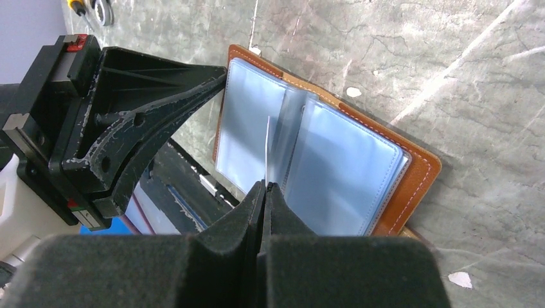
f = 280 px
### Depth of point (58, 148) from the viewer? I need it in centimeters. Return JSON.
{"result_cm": 12.3}

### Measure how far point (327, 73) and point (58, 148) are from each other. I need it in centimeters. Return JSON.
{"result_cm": 13.7}

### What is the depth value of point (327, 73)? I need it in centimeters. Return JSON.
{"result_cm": 15.6}

